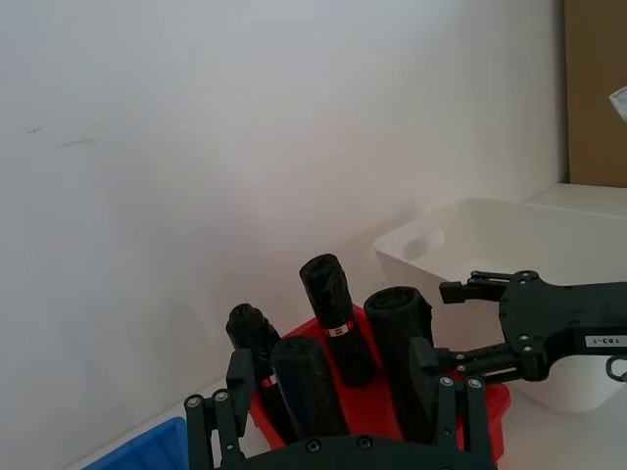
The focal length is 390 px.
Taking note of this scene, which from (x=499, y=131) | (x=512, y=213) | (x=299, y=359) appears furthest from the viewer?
(x=499, y=131)

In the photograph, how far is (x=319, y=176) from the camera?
562 mm

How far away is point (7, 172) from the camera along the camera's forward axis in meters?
0.385

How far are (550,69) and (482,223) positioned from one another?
1.377 feet

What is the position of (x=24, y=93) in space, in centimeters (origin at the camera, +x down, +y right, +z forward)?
(-13.6, -28.9, 38.1)

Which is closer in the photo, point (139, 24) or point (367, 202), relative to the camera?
point (139, 24)

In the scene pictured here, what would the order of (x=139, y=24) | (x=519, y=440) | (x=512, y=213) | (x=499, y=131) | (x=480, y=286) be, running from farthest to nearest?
1. (x=499, y=131)
2. (x=512, y=213)
3. (x=139, y=24)
4. (x=519, y=440)
5. (x=480, y=286)

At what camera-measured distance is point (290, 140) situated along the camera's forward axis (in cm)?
53.0

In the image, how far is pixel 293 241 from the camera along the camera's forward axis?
559 mm

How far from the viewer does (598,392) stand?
0.328 metres

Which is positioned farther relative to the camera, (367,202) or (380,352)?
(367,202)

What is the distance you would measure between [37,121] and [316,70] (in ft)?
1.102

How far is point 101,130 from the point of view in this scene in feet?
1.376

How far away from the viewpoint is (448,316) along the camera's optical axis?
43.3cm

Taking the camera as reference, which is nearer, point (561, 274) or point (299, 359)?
point (299, 359)

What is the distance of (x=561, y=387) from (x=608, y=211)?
0.477 m

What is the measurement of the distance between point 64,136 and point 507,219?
0.559m

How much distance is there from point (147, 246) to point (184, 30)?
0.256 meters

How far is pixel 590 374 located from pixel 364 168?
383 millimetres

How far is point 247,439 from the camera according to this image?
43.2 cm

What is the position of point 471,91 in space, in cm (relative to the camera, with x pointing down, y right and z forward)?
(-24.2, 27.4, 67.2)

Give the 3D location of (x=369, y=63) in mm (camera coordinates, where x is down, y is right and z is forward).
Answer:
(-245, 81, 567)

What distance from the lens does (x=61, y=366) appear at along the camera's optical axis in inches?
17.22
